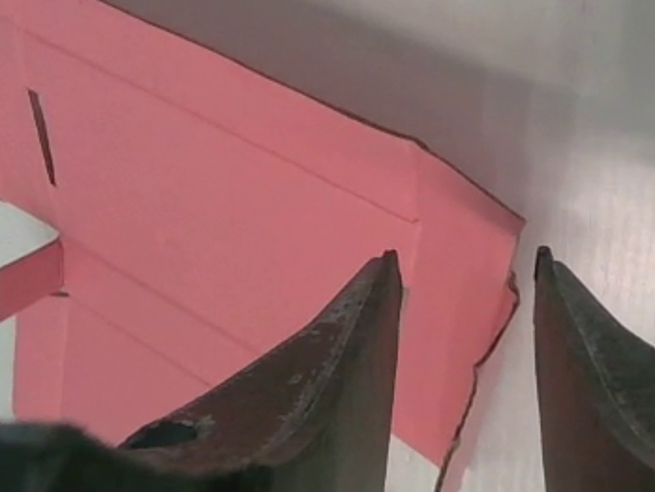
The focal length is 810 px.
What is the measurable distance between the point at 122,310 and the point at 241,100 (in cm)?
10.7

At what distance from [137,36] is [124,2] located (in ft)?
0.101

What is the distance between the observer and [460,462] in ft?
0.738

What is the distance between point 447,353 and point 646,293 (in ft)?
0.168

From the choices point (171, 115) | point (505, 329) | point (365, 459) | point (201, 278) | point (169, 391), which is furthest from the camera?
point (169, 391)

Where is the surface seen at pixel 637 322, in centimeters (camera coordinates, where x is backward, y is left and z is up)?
(-17.8, -7.1, -1.8)

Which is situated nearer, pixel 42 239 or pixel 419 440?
pixel 419 440

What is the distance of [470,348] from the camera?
193 millimetres

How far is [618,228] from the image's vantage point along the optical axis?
172 millimetres

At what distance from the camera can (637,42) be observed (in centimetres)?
15.3

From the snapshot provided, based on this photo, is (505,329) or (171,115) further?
(171,115)

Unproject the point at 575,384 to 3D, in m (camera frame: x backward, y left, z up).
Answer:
(-0.090, -0.028, -0.016)

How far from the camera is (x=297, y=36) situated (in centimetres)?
20.1

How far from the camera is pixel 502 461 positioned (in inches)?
8.58

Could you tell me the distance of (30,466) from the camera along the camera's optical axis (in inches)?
1.40

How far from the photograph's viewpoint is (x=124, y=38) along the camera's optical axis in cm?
20.7

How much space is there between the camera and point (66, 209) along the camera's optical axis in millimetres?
267

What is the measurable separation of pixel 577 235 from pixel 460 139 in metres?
0.035

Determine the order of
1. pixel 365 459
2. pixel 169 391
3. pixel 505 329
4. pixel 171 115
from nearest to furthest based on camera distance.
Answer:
1. pixel 365 459
2. pixel 505 329
3. pixel 171 115
4. pixel 169 391

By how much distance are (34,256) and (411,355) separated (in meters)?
0.136

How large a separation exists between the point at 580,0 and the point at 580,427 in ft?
0.336

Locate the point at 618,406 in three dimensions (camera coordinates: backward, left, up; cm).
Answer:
(-7.9, -2.9, -1.6)
